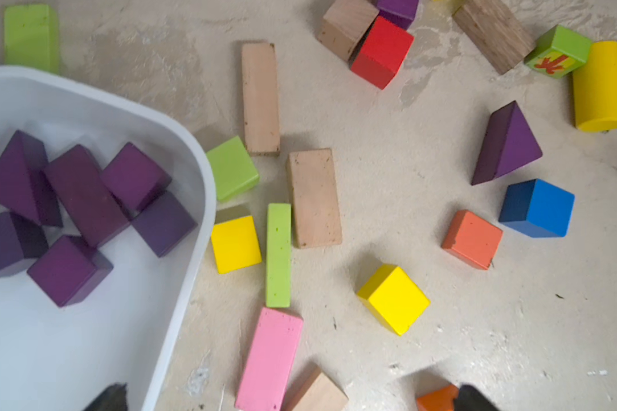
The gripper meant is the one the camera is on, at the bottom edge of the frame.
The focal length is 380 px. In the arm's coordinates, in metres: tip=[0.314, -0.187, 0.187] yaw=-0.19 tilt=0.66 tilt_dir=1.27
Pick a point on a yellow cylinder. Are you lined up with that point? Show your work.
Yellow cylinder: at (597, 77)
Spot straight below the gripper: (272, 315)
Gap right in the picture: about 0.233 m
Gap up in the picture: about 0.154 m
Picture right, in the arm's axes = (cos(yaw), sin(yaw)) = (cos(-0.19), sin(-0.19)) = (0.982, -0.189)
Picture up, in the arm's axes = (-sin(yaw), cos(yaw)) = (0.189, 0.982)
Move = gap right * picture right + gap up * picture up = 0.233 * (0.982, -0.189) + 0.154 * (0.189, 0.982) = (0.258, 0.107) m
New position = tip + move = (0.314, -0.187) + (0.258, 0.107) = (0.572, -0.080) m
Length of the move = sqrt(0.258^2 + 0.107^2) = 0.279 m
Lined up (within 0.02 m)? 0.279 >= 0.02, so no
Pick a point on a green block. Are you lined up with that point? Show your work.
Green block: at (32, 28)
Spot straight below the gripper: (272, 315)
Gap right in the picture: about -0.162 m
Gap up in the picture: about 0.176 m
Picture right, in the arm's axes = (cos(yaw), sin(yaw)) = (cos(-0.19), sin(-0.19)) = (0.982, -0.189)
Picture up, in the arm's axes = (-sin(yaw), cos(yaw)) = (0.189, 0.982)
Move = gap right * picture right + gap up * picture up = -0.162 * (0.982, -0.189) + 0.176 * (0.189, 0.982) = (-0.126, 0.203) m
New position = tip + move = (0.314, -0.187) + (-0.126, 0.203) = (0.188, 0.016) m
Length of the move = sqrt((-0.126)^2 + 0.203^2) = 0.239 m
Lined up (within 0.02 m)? 0.239 >= 0.02, so no
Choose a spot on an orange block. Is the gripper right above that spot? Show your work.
Orange block: at (472, 239)
Spot straight below the gripper: (272, 315)
Gap right in the picture: about 0.136 m
Gap up in the picture: about 0.045 m
Picture right, in the arm's axes = (cos(yaw), sin(yaw)) = (cos(-0.19), sin(-0.19)) = (0.982, -0.189)
Picture up, in the arm's axes = (-sin(yaw), cos(yaw)) = (0.189, 0.982)
Move = gap right * picture right + gap up * picture up = 0.136 * (0.982, -0.189) + 0.045 * (0.189, 0.982) = (0.142, 0.018) m
New position = tip + move = (0.314, -0.187) + (0.142, 0.018) = (0.456, -0.169) m
Length of the move = sqrt(0.142^2 + 0.018^2) = 0.143 m
Lined up (within 0.02 m)? 0.143 >= 0.02, so no
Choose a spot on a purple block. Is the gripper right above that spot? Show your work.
Purple block: at (16, 186)
Spot straight below the gripper: (272, 315)
Gap right in the picture: about -0.153 m
Gap up in the picture: about 0.072 m
Picture right, in the arm's axes = (cos(yaw), sin(yaw)) = (cos(-0.19), sin(-0.19)) = (0.982, -0.189)
Picture up, in the arm's axes = (-sin(yaw), cos(yaw)) = (0.189, 0.982)
Move = gap right * picture right + gap up * picture up = -0.153 * (0.982, -0.189) + 0.072 * (0.189, 0.982) = (-0.137, 0.100) m
New position = tip + move = (0.314, -0.187) + (-0.137, 0.100) = (0.177, -0.087) m
Length of the move = sqrt((-0.137)^2 + 0.100^2) = 0.170 m
Lined up (within 0.02 m)? 0.170 >= 0.02, so no
